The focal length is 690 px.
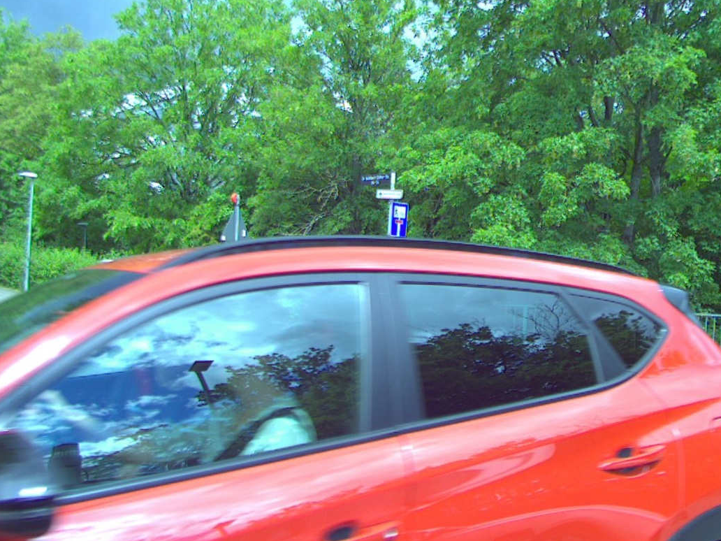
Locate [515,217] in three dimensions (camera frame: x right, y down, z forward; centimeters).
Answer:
(297, -98, 1339)

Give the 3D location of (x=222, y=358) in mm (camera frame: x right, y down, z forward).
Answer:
(-436, 266, 2149)

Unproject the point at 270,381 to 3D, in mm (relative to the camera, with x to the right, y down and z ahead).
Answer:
(-361, 427, 2719)

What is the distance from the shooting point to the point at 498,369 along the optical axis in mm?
1954

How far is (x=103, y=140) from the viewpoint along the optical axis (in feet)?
96.0

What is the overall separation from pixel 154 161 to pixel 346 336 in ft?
89.4

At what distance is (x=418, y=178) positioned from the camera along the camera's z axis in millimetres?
14830

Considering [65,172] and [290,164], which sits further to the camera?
[65,172]

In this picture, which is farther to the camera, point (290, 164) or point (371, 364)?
point (290, 164)

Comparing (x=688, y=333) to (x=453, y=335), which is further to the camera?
(x=688, y=333)

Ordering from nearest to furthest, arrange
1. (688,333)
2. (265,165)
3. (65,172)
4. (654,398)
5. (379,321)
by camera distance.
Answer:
(379,321), (654,398), (688,333), (265,165), (65,172)

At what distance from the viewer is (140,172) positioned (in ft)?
86.6

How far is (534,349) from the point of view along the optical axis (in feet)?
6.62

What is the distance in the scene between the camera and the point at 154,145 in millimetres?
25969

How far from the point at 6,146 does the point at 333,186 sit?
30.9 meters

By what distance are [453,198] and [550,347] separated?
1215cm

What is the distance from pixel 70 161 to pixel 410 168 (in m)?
24.7

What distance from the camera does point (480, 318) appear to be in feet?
7.36

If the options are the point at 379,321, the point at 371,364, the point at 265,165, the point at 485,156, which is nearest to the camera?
the point at 379,321

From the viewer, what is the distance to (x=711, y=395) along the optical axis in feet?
7.58

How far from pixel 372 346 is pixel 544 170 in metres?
11.4

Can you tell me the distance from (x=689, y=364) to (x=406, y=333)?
1.01 meters

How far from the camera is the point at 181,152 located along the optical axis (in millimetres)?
26454
